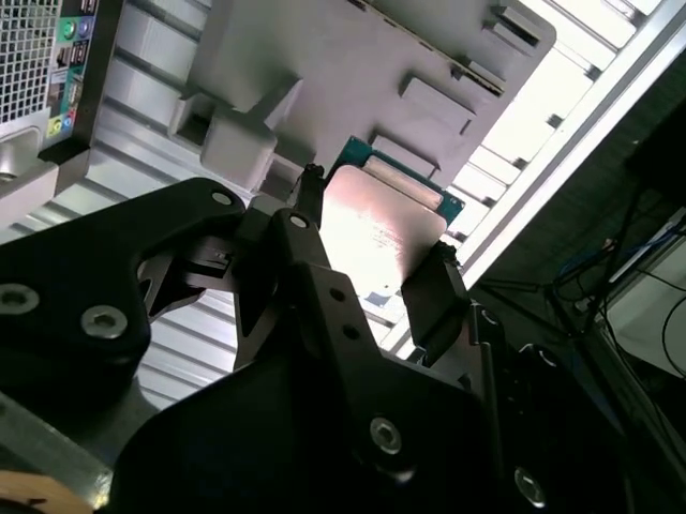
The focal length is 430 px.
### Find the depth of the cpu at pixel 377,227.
5.8 in

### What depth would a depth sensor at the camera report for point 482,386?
3.4 in

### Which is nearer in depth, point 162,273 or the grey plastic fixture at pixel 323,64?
point 162,273

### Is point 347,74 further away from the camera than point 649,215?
no

